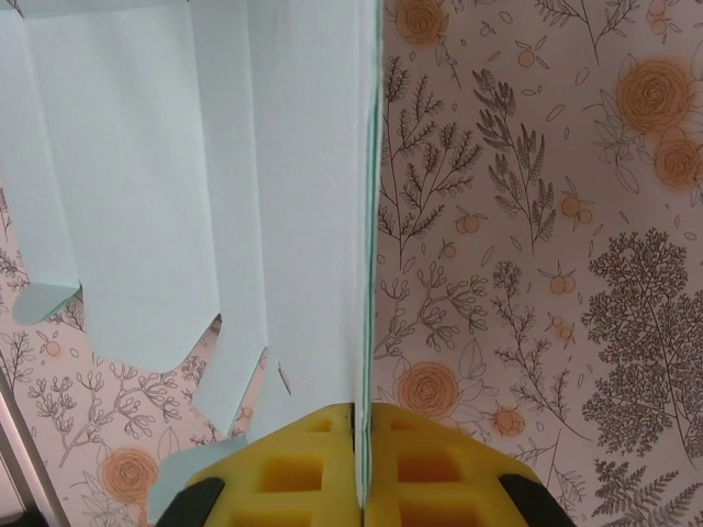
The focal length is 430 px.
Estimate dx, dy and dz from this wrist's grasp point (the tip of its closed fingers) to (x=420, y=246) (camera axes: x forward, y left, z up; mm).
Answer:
(165, -38, 46)

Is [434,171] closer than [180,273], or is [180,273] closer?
[180,273]

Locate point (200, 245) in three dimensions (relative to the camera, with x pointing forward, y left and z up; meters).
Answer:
(0.226, 0.081, 0.009)

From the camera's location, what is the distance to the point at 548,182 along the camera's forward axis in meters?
0.253

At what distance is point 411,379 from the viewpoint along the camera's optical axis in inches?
10.60

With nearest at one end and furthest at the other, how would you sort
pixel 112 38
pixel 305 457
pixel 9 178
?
pixel 305 457 < pixel 112 38 < pixel 9 178

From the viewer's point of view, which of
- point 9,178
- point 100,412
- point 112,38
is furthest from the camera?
point 100,412

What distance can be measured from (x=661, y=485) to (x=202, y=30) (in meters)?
0.381

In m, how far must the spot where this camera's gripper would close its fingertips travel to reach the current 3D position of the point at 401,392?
0.185

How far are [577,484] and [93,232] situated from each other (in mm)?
331

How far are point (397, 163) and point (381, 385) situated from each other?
0.137 metres

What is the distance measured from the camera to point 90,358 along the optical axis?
26.9cm

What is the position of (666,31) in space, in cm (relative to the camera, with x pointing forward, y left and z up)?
(24.1, -17.7, 13.2)

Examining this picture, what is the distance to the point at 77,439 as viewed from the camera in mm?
275

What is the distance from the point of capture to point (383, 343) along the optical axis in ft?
0.872

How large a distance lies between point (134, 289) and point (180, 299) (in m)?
0.026

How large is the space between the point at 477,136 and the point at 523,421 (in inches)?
7.08

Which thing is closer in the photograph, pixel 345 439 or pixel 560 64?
pixel 345 439

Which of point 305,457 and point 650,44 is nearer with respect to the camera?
point 305,457

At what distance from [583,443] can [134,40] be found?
0.346 m

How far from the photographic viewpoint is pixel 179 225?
22.3cm

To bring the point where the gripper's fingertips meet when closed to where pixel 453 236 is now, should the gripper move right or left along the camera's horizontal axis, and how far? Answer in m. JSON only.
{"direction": "right", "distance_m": 0.058}

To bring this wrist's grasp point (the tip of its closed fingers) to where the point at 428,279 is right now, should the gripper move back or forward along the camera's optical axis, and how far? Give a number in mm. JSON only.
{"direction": "forward", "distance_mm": 168}

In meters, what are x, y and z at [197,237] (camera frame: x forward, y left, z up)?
(0.224, 0.083, 0.013)

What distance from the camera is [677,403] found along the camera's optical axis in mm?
269

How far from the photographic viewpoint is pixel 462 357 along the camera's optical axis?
10.51 inches

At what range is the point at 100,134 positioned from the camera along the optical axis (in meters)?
0.217
